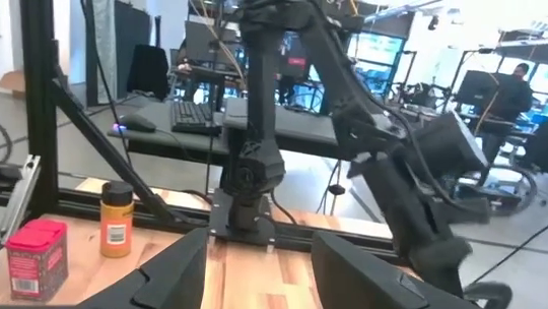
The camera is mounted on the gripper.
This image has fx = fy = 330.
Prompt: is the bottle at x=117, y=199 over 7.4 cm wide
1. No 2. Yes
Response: 1. No

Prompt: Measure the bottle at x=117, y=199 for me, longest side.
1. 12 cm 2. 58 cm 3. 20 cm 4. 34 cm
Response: 1. 12 cm

